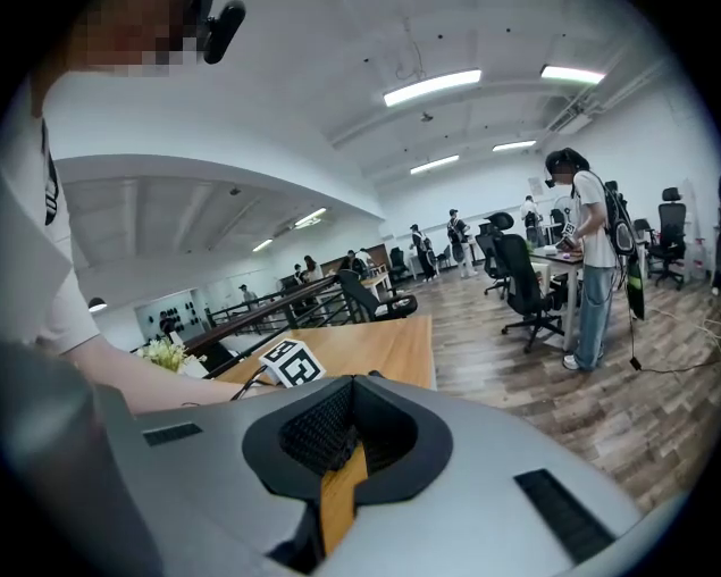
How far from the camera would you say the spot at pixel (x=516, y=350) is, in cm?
117 centimetres

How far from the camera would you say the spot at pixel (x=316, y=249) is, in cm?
587 centimetres

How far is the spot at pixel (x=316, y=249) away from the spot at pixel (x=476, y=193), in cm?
535 centimetres

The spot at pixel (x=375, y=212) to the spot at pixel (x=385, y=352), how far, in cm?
399 centimetres

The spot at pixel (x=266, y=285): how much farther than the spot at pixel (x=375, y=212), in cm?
183 centimetres

